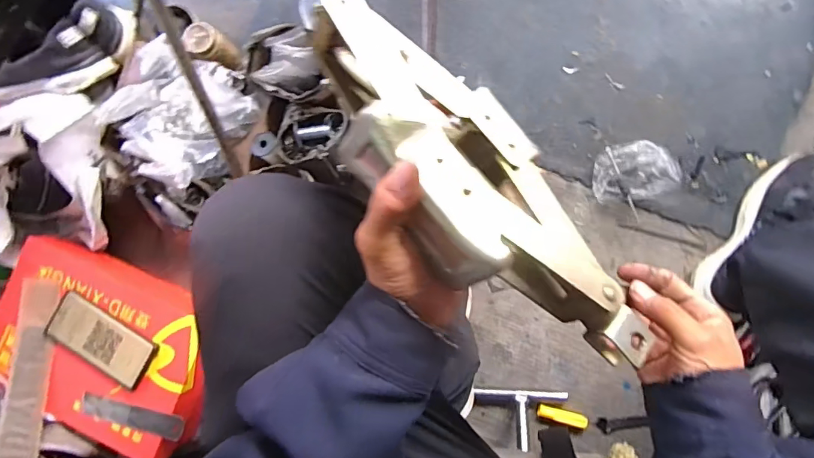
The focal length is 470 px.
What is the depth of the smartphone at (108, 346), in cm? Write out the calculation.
Opposite edges: (55, 310), (145, 369)
True span parallel to the image plane ≈ 15.4 cm
Apparent span = √((145 - 55)² + (369 - 310)²) = 108 px
Depth = focal length × true span / apparent span = 470 × 15.4 / 108 = 67.0 cm
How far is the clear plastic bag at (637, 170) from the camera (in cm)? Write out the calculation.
Opposite edges: (591, 182), (682, 173)
True span parallel to the image plane ≈ 13.7 cm
Apparent span = √((682 - 591)² + (182 - 173)²) = 91 px
Depth = focal length × true span / apparent span = 470 × 13.7 / 91 = 70.8 cm
